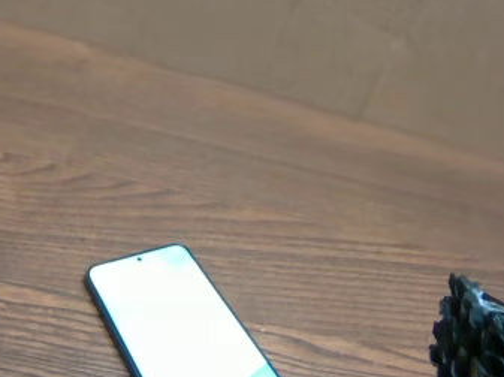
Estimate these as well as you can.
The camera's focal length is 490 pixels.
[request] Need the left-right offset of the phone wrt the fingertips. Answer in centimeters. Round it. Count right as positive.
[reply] -1
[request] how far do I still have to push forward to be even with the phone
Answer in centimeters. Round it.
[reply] 12
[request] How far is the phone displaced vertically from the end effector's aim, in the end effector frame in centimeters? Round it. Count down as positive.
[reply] 16
